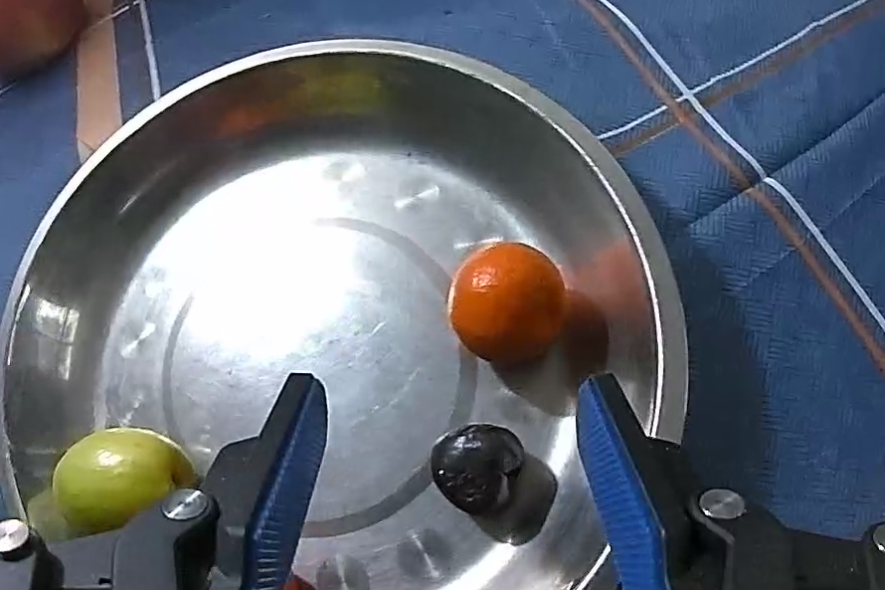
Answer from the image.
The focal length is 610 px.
(1) To guide a person at the camera from the green fruit at (109, 476) to the dark fruit at (474, 462), do I say go left or right?
a: right
b: left
Solution: a
(2) If the green fruit at (109, 476) were shoved straight toward the dark fruit at (474, 462), which way would it slide in the camera's view, left or right?
a: left
b: right
Solution: b
(3) Turn the image a quarter turn anticlockwise: which of the small orange at (507, 295) or the green fruit at (109, 476) is then nearer the right-hand edge?
a: the small orange
b: the green fruit
Solution: b
(4) Pushing the steel bowl at (291, 210) from its right side in the image, would it travel toward the edge or the middle of the photo?
a: the edge
b: the middle
Solution: a
